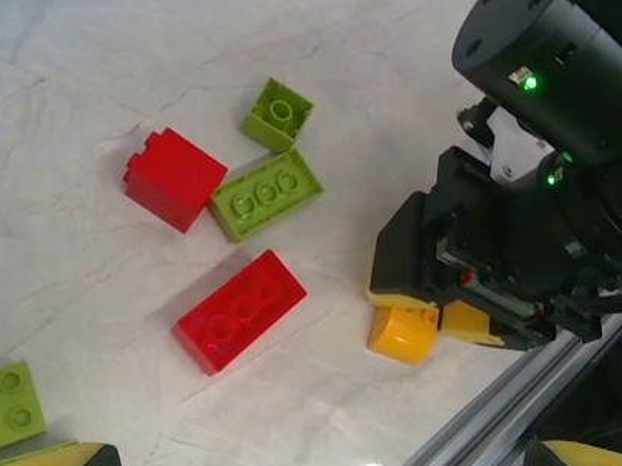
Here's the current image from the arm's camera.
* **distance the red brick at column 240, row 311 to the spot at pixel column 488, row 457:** 176 mm.
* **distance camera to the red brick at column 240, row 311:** 302 mm.
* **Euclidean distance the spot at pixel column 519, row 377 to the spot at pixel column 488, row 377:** 25 mm.
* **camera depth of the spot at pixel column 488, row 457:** 352 mm.
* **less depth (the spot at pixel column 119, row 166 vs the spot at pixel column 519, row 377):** The spot at pixel column 119, row 166.
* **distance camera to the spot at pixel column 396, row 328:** 333 mm.
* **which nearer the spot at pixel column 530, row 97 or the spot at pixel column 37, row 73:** The spot at pixel column 530, row 97.
